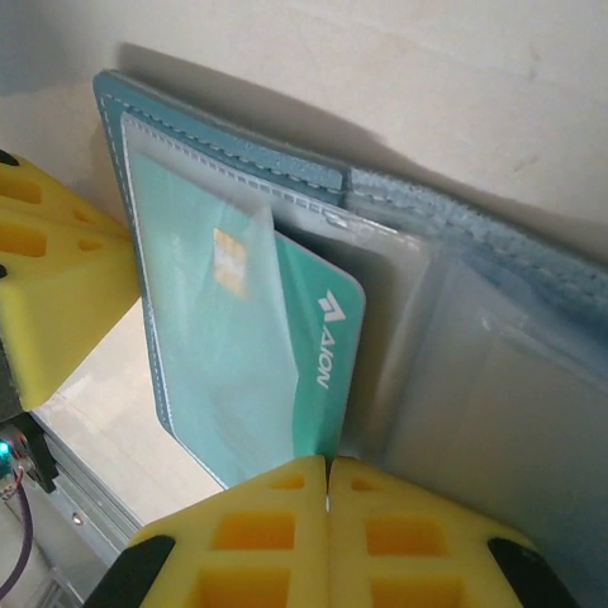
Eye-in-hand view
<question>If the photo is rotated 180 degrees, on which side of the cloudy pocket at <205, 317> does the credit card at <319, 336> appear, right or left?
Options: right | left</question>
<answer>left</answer>
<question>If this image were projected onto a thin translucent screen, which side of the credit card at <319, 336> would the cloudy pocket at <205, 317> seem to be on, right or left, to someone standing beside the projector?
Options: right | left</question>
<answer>left</answer>
